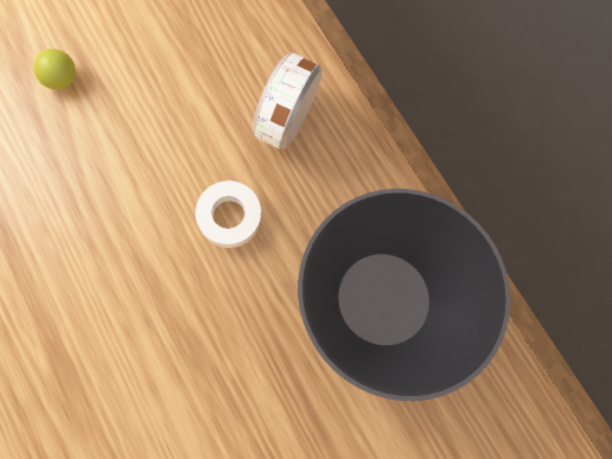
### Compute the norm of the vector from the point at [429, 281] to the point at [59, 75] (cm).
Approximately 40.6 cm

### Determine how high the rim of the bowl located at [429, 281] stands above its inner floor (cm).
Approximately 7.6 cm

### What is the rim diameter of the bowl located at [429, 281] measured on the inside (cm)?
Approximately 16.3 cm

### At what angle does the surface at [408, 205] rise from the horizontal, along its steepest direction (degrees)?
Approximately 70 deg

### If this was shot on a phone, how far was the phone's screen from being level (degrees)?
Approximately 13 deg

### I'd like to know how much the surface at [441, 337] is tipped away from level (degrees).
Approximately 56 deg

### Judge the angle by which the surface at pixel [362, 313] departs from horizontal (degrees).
Approximately 0 deg

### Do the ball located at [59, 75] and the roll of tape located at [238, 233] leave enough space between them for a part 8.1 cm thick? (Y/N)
Y

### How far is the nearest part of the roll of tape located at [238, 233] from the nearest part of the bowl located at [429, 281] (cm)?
Approximately 6.7 cm

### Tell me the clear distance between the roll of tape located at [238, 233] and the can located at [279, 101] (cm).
Approximately 4.5 cm

